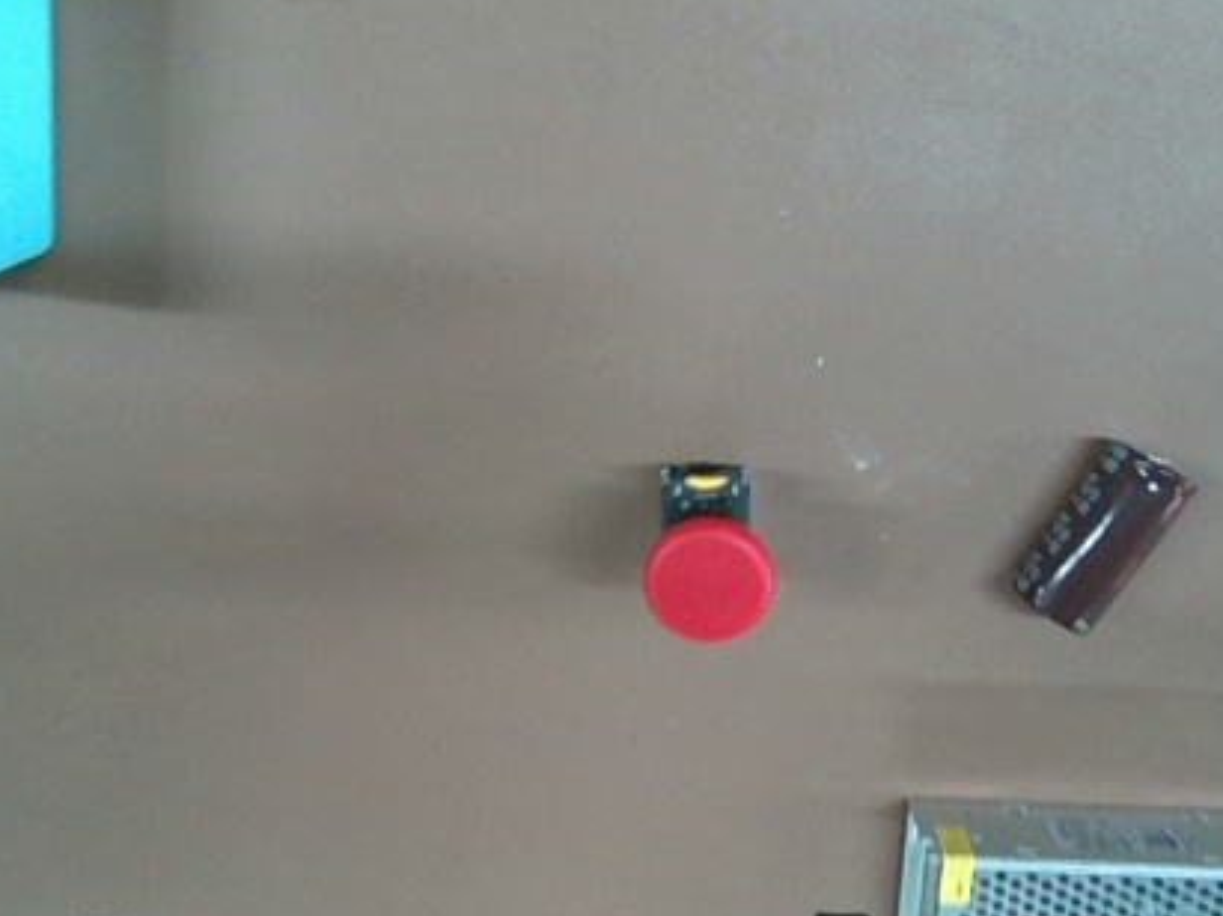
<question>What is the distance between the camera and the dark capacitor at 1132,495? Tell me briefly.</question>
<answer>It's about 15 in away.</answer>
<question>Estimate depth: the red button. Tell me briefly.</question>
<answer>I'd say 13 in.</answer>
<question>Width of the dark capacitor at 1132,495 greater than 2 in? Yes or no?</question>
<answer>No.</answer>
